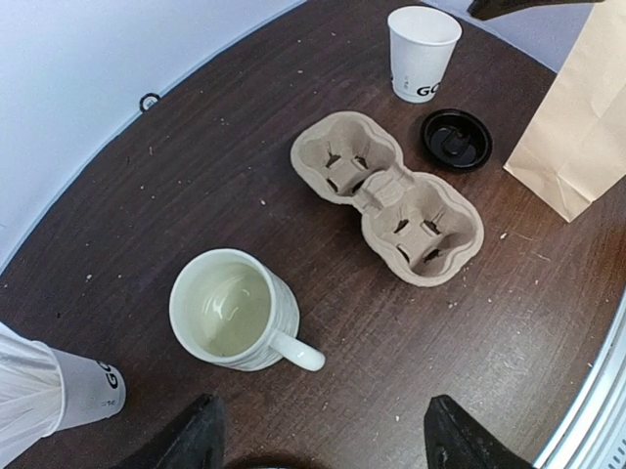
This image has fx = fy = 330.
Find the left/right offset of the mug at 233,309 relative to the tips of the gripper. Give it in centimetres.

9.1 left

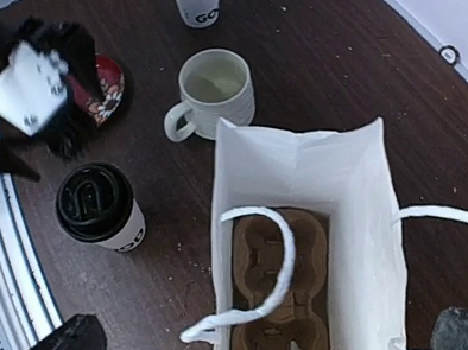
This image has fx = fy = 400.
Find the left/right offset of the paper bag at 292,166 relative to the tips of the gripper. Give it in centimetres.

2.1 right

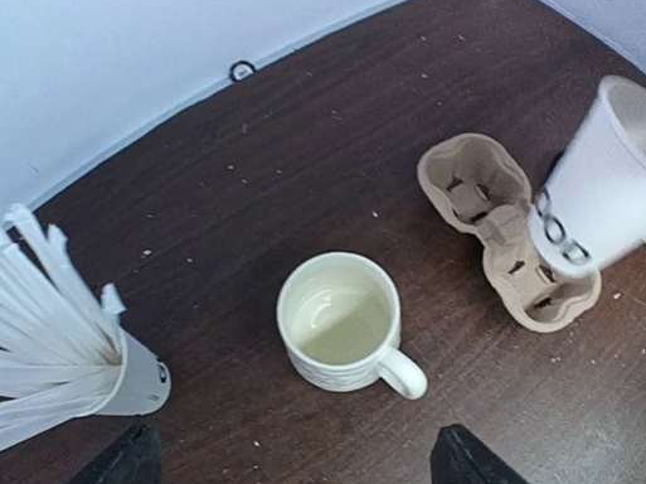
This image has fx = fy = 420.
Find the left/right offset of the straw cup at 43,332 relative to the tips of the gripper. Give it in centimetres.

19.2 left

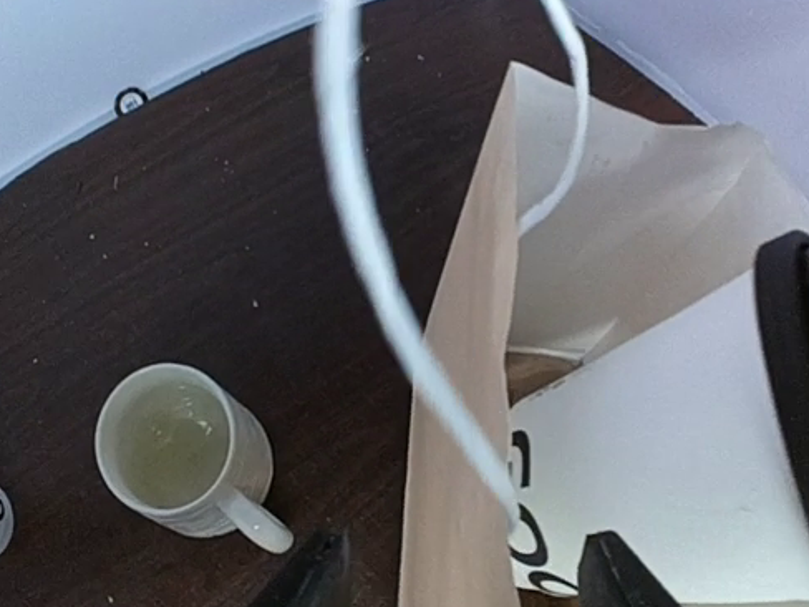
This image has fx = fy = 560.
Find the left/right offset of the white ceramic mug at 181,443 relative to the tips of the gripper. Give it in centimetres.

19.6 left

